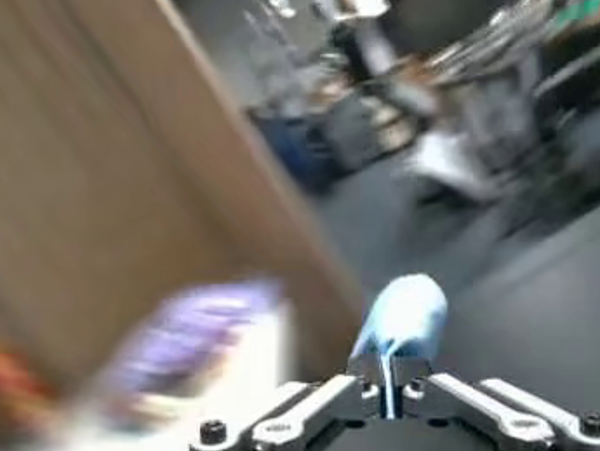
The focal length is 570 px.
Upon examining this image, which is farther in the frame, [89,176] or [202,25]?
[202,25]

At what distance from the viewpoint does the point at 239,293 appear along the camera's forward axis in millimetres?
1027

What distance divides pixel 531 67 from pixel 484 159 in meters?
1.25

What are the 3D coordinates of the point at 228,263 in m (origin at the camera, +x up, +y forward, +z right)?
(-0.096, 1.460, -0.173)

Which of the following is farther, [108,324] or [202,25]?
[202,25]

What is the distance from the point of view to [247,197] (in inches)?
46.05

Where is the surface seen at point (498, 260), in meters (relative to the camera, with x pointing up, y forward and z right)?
(-0.157, 2.513, 0.903)

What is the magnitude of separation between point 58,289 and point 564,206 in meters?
2.13

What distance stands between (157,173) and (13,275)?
39.1 centimetres

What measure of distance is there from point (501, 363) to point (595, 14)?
5.332ft

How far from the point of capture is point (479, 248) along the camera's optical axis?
9.058 ft

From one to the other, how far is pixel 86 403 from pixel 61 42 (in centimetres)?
76.8

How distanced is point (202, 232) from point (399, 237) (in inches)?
92.73

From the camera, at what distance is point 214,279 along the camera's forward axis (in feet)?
4.78

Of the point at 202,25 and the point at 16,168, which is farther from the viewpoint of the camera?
the point at 202,25

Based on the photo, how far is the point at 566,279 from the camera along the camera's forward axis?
0.53 metres

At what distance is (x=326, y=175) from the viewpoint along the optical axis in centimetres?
680.5

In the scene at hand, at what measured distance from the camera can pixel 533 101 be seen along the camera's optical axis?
211.3cm

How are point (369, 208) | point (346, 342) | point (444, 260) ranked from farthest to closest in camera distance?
point (369, 208), point (444, 260), point (346, 342)

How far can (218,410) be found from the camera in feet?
2.52

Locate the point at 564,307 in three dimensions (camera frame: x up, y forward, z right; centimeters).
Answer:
(-7.4, 49.0, 23.8)

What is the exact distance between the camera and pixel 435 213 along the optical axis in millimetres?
3614

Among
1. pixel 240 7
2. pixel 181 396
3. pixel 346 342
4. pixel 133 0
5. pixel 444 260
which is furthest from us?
pixel 240 7
